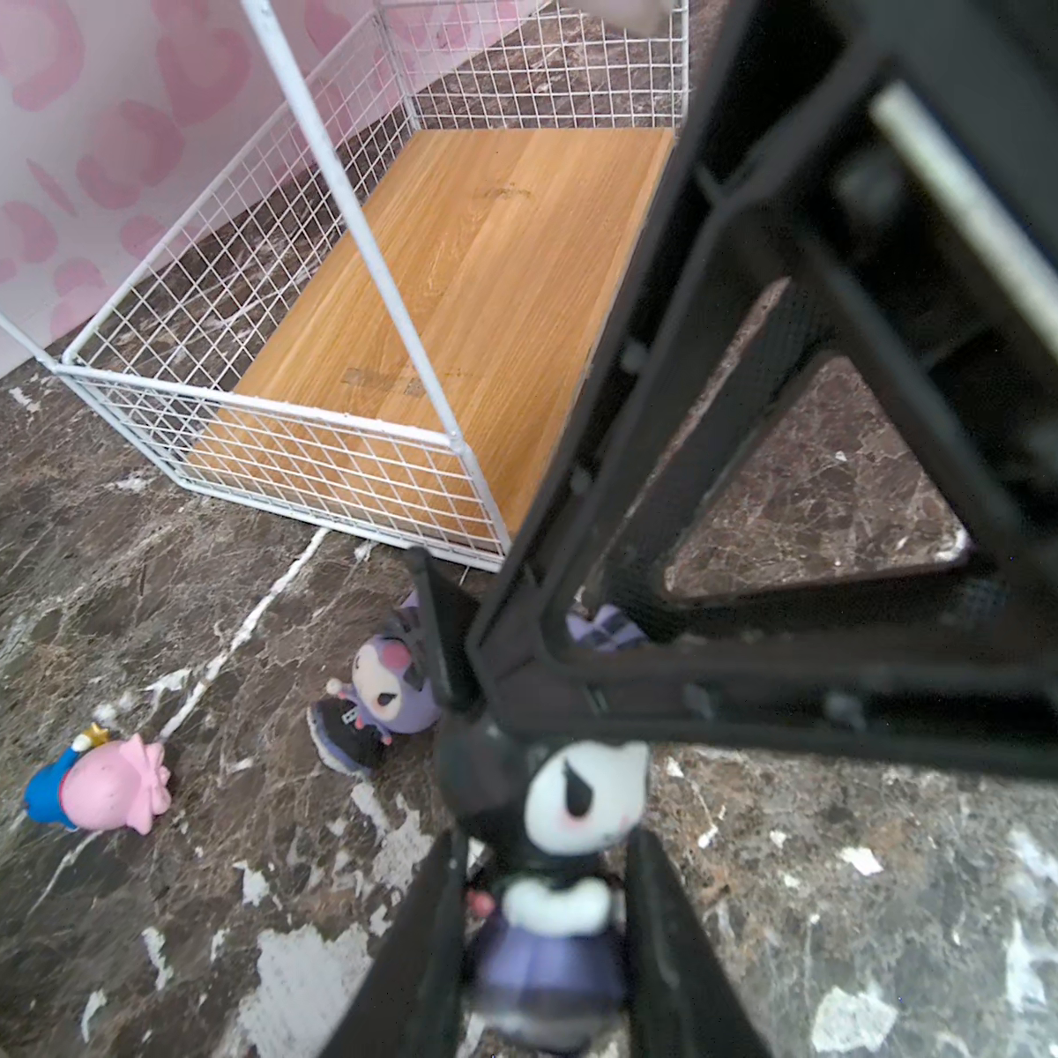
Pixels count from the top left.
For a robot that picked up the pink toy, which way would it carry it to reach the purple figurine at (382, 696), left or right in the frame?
Right.
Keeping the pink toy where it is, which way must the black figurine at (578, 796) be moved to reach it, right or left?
Left.
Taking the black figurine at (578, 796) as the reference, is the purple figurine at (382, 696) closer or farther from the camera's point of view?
Farther.
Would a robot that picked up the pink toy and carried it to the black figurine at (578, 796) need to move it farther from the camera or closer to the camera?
Closer.
